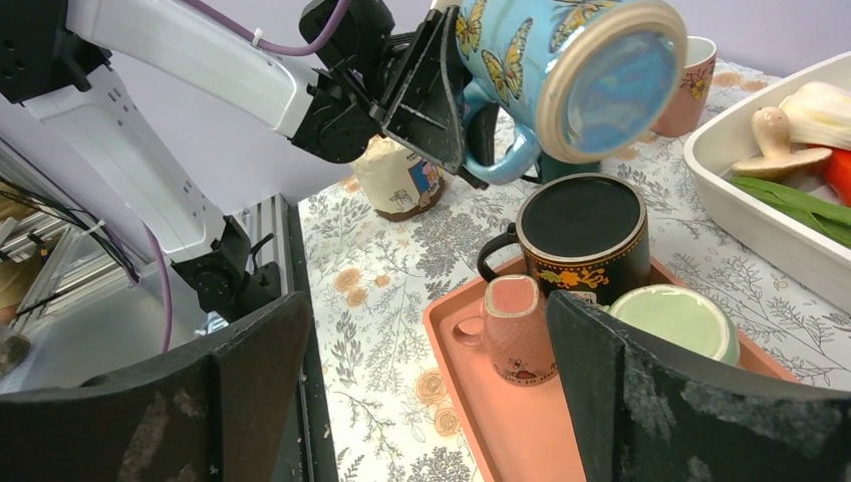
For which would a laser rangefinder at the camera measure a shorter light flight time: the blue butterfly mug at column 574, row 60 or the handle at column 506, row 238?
the blue butterfly mug
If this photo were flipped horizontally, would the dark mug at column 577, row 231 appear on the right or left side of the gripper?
left
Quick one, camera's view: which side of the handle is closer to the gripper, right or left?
left
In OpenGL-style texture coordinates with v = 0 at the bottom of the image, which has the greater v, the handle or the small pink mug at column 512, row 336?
the handle
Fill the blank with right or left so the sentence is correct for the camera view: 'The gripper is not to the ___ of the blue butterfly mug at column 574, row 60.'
right
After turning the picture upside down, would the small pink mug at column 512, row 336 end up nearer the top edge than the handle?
yes
